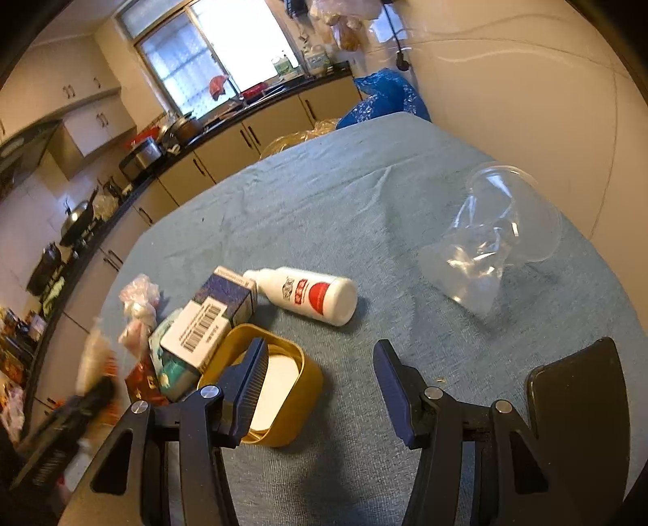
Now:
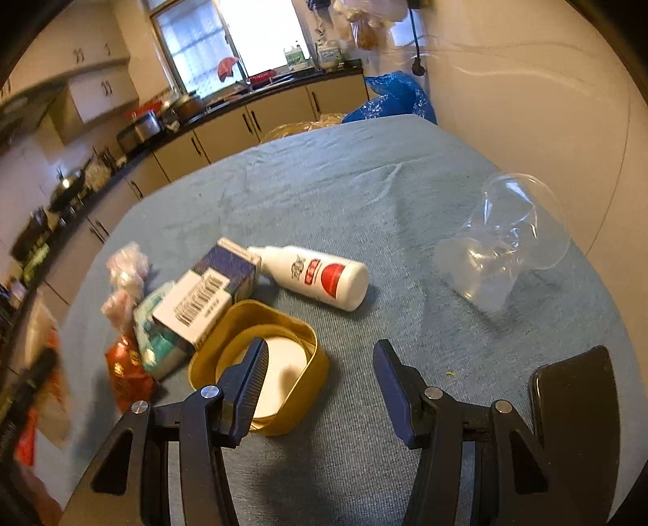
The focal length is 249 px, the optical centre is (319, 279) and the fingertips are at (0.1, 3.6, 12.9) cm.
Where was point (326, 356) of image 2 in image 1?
[320, 370]
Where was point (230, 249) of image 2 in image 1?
[226, 276]
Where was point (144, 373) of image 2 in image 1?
[160, 395]
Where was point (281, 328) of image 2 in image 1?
[276, 347]
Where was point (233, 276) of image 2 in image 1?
[230, 302]
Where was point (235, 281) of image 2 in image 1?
[232, 307]
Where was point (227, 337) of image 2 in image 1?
[228, 359]
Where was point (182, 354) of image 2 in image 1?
[192, 377]
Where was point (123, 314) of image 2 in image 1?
[139, 342]
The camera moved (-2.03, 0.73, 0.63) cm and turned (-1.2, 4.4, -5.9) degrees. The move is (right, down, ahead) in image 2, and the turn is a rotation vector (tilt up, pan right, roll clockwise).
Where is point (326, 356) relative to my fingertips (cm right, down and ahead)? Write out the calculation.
Same point in image 1: (320, 370)
Lens distortion: small
Corrected for the turn = (320, 370) rotated by (1.2, -4.4, 5.9) degrees = (292, 363)
Disparity in x = 292 - 326 = -34 px
Pixels from centre = 292 - 319 = -27 px
Depth = (focal length × move right - pixels from centre × move ahead) / disparity = (249 × (-2.03) - (-27) × 0.63) / (-34) = (-505.47 - (-17.01)) / (-34) = -488.46 / (-34) = 14.4 cm
Right of the camera = (x - centre x) × depth / focal length = (326 - 319) × 14.4 / 249 = 0.4 cm
Down from the camera = (y - centre y) × depth / focal length = (356 - 279) × 14.4 / 249 = 4.5 cm
Offset = (right, down, depth) - fingertips = (0.4, 4.5, 14.4) - (0.1, 3.6, 12.9) = (0.3, 0.9, 1.5) cm
Between the fingers? maybe
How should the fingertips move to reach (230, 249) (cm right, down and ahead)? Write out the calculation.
Same point in image 1: (226, 276)
Lens distortion: small
Corrected for the turn = (226, 276) rotated by (1.2, -4.4, 5.9) degrees = (205, 260)
Disparity in x = 205 - 230 = -25 px
Pixels from centre = 205 - 319 = -114 px
Depth = (focal length × move right - pixels from centre × move ahead) / disparity = (249 × (-2.03) - (-114) × 0.63) / (-25) = (-505.47 - (-71.82)) / (-25) = -433.65 / (-25) = 17.3 cm
Right of the camera ≈ -6.5 cm
Down from the camera ≈ -2.2 cm
Offset = (right, down, depth) - fingertips = (-6.5, -2.2, 17.3) - (0.1, 3.6, 12.9) = (-6.6, -5.8, 4.4) cm
Between the fingers? no
